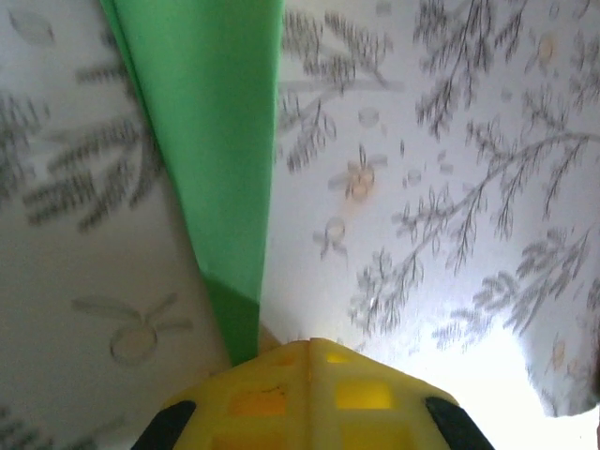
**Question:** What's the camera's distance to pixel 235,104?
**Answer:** 2.9 inches

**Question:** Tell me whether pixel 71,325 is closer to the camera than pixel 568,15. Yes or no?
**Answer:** Yes

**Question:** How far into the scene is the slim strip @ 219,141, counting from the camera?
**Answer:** 2.9 inches

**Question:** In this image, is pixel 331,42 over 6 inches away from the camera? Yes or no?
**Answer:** No

